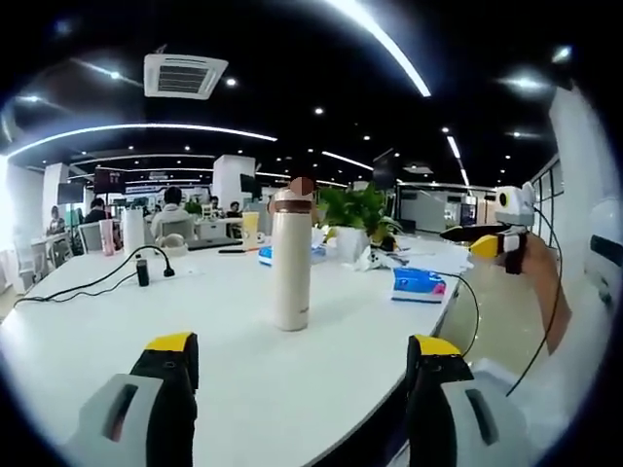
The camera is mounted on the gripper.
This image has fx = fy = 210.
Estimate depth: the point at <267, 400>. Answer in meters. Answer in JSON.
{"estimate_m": 0.176}
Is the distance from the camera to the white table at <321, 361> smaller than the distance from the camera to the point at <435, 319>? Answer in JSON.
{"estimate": true}
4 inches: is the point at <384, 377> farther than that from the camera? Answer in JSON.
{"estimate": true}
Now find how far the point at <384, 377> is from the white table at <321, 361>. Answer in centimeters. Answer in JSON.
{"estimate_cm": 9.0}
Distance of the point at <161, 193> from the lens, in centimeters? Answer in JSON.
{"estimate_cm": 453.1}
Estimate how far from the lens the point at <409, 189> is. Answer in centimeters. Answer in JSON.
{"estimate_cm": 534.9}
